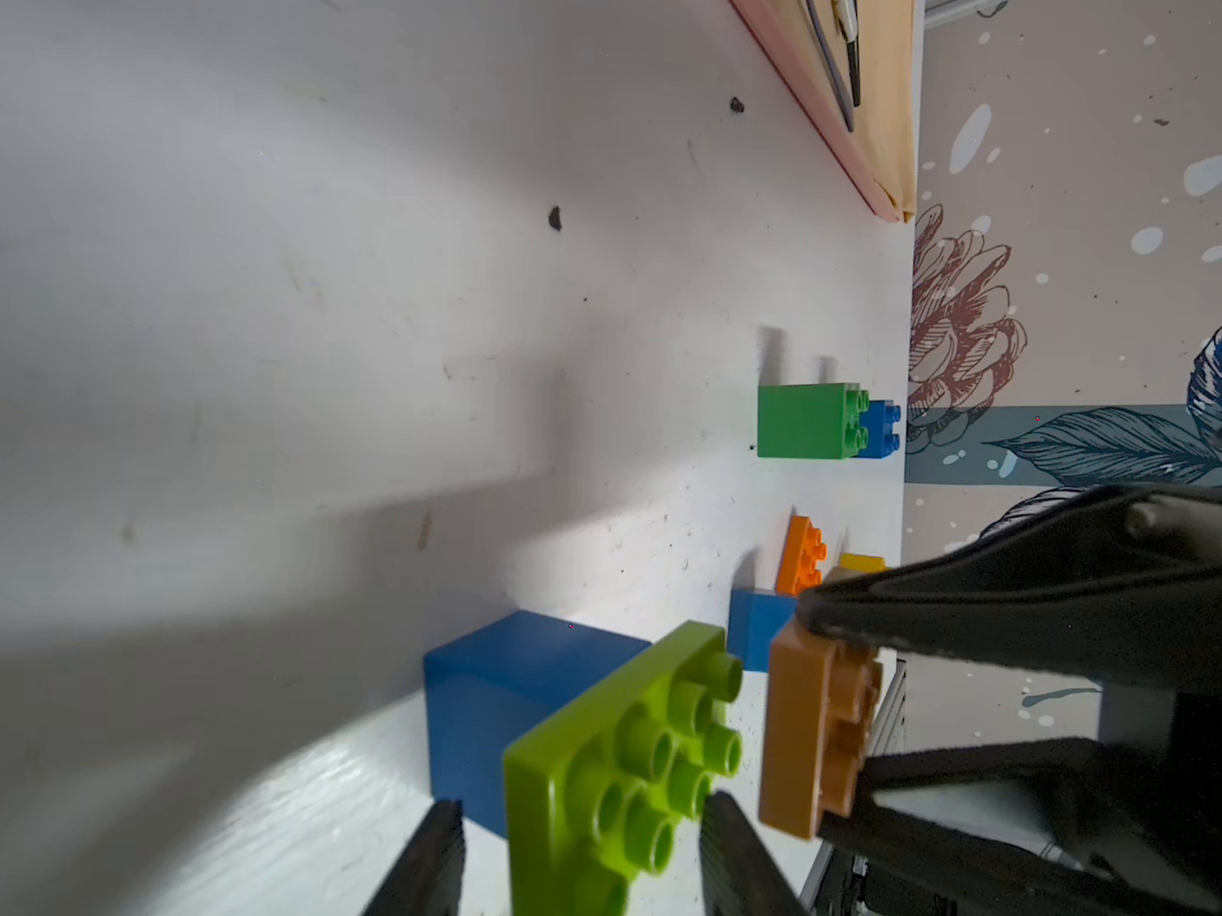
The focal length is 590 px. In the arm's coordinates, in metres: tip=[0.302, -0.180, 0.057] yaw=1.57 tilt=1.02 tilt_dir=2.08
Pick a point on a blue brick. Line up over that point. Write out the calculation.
Blue brick: at (504, 693)
Going straight down, the gripper lands at: (578, 820)
Error right in the image ≈ 0.007 m (as if seen from straight overhead; perspective puts the point's pixel left of the landing spot)
Error up in the image ≈ 0.013 m
Image right, in the arm's axes = (cos(yaw), sin(yaw)) = (cos(1.57), sin(1.57)) = (0.001, 1.000)
Image up, in the arm's axes = (-sin(yaw), cos(yaw)) = (-1.000, 0.001)
Move = error right × image right + error up × image up = 0.007 × (0.001, 1.000) + 0.013 × (-1.000, 0.001) = (-0.013, 0.007) m
New position = tip + move = (0.302, -0.180) + (-0.013, 0.007) = (0.289, -0.173) m
Length of the move = √((-0.013)² + 0.007²) = 0.015 m
Already lined up (within 0.02 m)? 0.015 < 0.02, so yes
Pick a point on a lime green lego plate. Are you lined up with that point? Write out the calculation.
Lime green lego plate: at (613, 793)
Going straight down, the gripper lands at: (578, 820)
Error right in the image ≈ 0.000 m
Error up in the image ≈ 0.007 m
Image right, in the arm's axes = (cos(yaw), sin(yaw)) = (cos(1.57), sin(1.57)) = (0.001, 1.000)
Image up, in the arm's axes = (-sin(yaw), cos(yaw)) = (-1.000, 0.001)
Move = error right × image right + error up × image up = 0.000 × (0.001, 1.000) + 0.007 × (-1.000, 0.001) = (-0.007, 0.000) m
New position = tip + move = (0.302, -0.180) + (-0.007, 0.000) = (0.295, -0.180) m
Length of the move = √((-0.007)² + 0.000²) = 0.007 m
Lined up (within 0.02 m)? 0.007 < 0.02, so yes
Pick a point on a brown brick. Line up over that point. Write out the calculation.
Brown brick: at (817, 737)
Going straight down, the gripper lands at: (578, 820)
Error right in the image ≈ 0.033 m
Error up in the image ≈ 0.008 m
Image right, in the arm's axes = (cos(yaw), sin(yaw)) = (cos(1.57), sin(1.57)) = (0.001, 1.000)
Image up, in the arm's axes = (-sin(yaw), cos(yaw)) = (-1.000, 0.001)
Move = error right × image right + error up × image up = 0.033 × (0.001, 1.000) + 0.008 × (-1.000, 0.001) = (-0.008, 0.033) m
New position = tip + move = (0.302, -0.180) + (-0.008, 0.033) = (0.294, -0.147) m
Length of the move = √((-0.008)² + 0.033²) = 0.034 m
Already lined up (within 0.02 m)? 0.034 ≥ 0.02, so no
